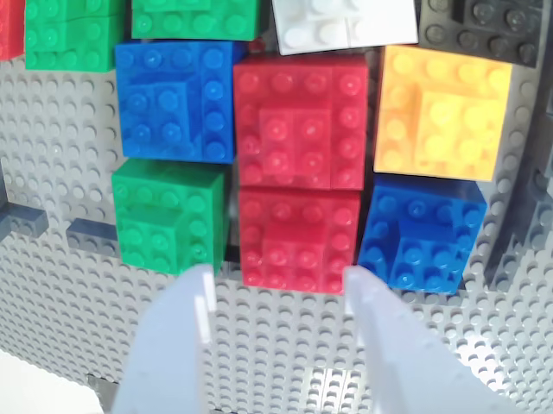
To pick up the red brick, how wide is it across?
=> 32 mm
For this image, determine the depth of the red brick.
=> 121 mm
